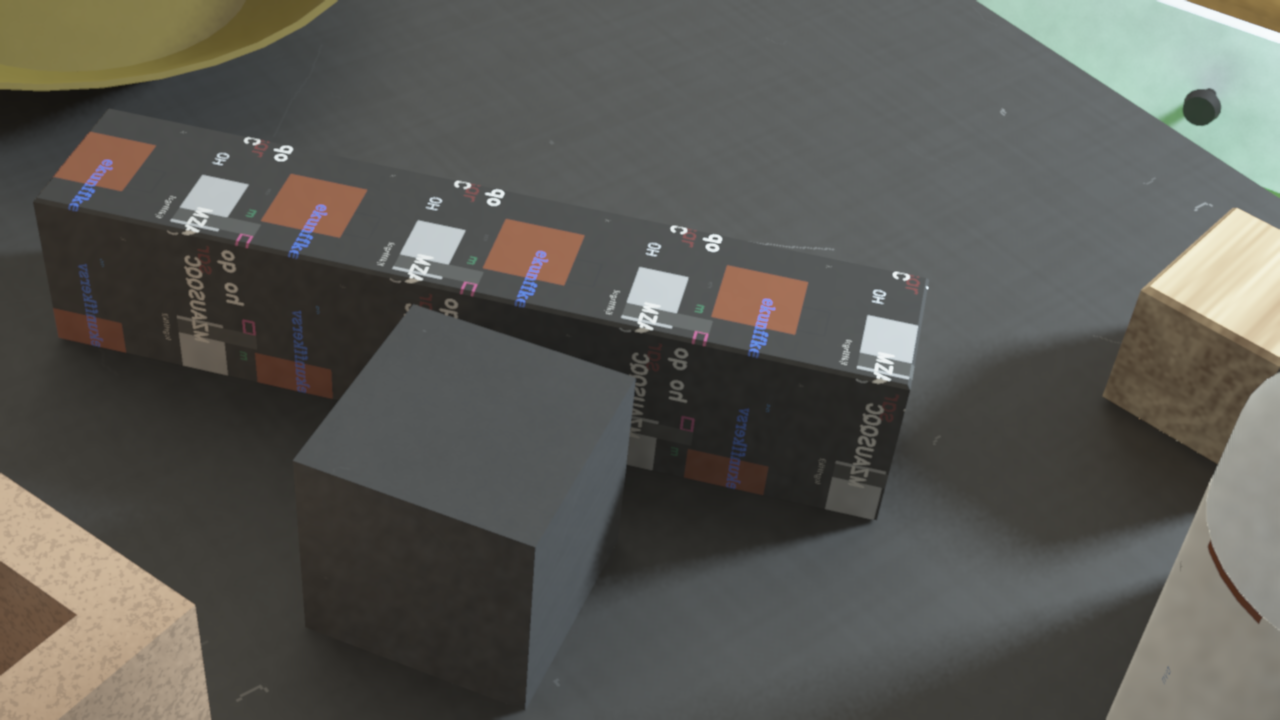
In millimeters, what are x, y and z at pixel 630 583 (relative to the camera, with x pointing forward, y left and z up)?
(394, 2, -50)

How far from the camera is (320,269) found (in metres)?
0.400

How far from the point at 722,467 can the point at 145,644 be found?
0.546 feet

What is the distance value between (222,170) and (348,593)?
115 millimetres

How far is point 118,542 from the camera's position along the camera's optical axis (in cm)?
39.1

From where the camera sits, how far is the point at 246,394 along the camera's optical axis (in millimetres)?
427

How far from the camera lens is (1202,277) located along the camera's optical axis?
429mm

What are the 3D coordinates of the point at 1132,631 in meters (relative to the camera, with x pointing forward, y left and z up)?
(0.396, -0.110, -0.061)

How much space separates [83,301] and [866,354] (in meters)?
0.187

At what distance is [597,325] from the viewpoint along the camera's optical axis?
39.2cm

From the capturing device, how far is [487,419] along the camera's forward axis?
13.99 inches

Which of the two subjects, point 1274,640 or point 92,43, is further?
point 92,43

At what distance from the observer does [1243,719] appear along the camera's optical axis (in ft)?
0.944

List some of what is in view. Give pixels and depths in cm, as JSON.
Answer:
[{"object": "cube", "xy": [463, 503], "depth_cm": 33.8}]

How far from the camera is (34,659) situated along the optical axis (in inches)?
10.84

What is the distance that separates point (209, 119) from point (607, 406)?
20.3cm

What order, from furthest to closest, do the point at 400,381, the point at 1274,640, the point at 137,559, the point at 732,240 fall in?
the point at 732,240, the point at 137,559, the point at 400,381, the point at 1274,640

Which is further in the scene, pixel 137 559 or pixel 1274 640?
pixel 137 559
